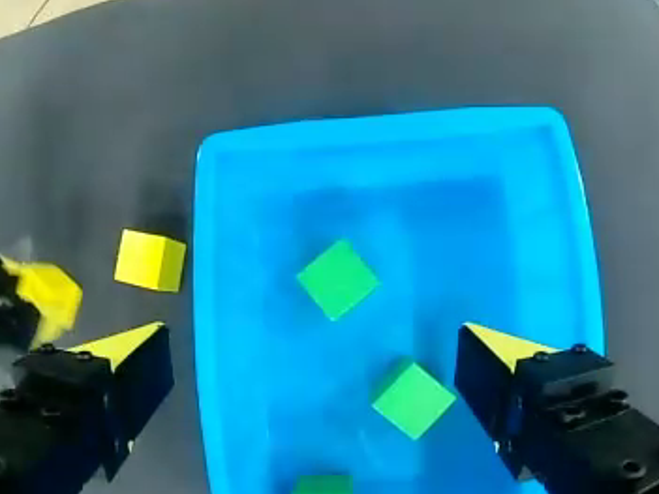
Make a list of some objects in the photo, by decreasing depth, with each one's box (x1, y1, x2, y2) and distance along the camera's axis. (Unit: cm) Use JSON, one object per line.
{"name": "green cube", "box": [297, 240, 379, 321], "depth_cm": 18.2}
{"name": "green cube", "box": [374, 363, 456, 440], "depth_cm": 16.3}

